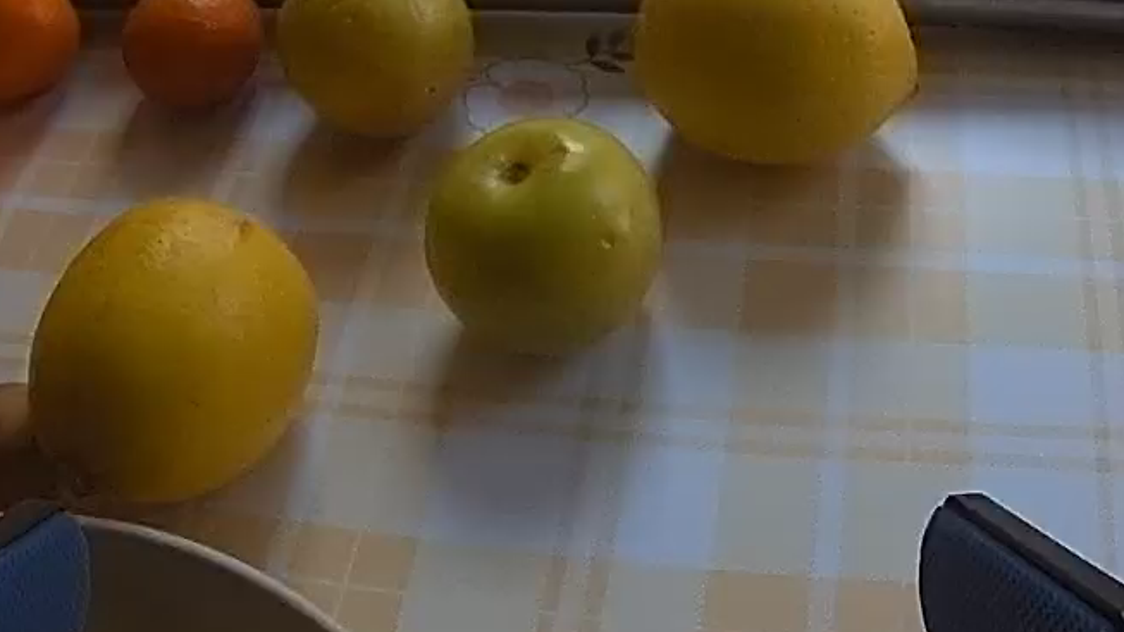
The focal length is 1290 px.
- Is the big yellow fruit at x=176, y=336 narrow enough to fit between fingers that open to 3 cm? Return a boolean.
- false
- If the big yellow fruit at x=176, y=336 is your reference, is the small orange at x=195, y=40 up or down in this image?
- up
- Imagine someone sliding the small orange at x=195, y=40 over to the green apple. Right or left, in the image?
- right
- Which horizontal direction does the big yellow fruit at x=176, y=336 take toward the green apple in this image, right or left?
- right
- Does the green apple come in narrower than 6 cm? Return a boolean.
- true
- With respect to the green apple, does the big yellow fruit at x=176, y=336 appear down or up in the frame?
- down
